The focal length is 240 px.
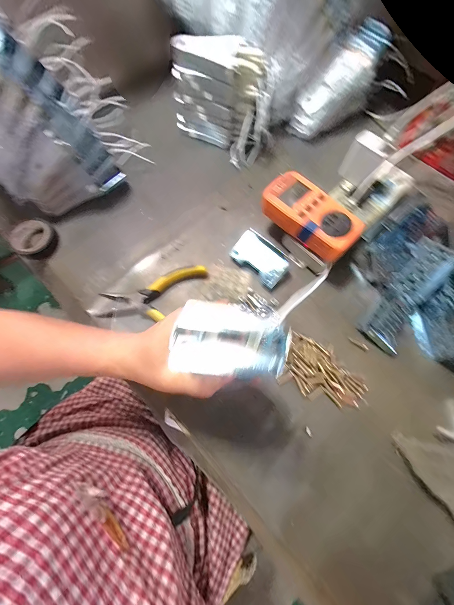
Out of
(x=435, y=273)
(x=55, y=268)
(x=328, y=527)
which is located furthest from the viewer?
(x=55, y=268)

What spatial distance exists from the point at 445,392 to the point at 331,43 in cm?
55.3

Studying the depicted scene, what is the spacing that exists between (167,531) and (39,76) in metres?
0.542

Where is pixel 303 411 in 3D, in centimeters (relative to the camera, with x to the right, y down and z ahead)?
(9.3, 13.2, 29.5)

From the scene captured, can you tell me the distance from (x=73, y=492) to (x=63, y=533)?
3.0cm

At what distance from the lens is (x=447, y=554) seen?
24.4 cm

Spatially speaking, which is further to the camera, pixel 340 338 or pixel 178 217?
pixel 178 217

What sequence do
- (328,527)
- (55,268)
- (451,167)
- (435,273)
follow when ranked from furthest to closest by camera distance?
(451,167), (55,268), (435,273), (328,527)

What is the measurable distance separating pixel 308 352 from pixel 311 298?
8.0 cm

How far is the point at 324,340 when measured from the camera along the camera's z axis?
327mm

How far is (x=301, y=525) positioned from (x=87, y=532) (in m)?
0.210

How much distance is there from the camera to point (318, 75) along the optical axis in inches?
16.77

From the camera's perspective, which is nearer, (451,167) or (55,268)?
(55,268)

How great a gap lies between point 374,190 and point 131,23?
57.5 centimetres

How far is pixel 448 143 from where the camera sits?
38.6 cm

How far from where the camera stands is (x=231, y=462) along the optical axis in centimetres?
28.4

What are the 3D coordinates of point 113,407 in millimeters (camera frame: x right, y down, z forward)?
(-186, 173, 404)

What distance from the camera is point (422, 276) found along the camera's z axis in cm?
32.6

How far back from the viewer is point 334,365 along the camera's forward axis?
30.9 centimetres

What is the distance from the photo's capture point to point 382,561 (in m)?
0.260

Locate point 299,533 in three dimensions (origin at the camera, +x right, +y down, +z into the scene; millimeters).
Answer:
(77, 245, 260)

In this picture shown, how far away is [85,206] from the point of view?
1.263 ft

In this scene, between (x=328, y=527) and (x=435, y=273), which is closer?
(x=328, y=527)
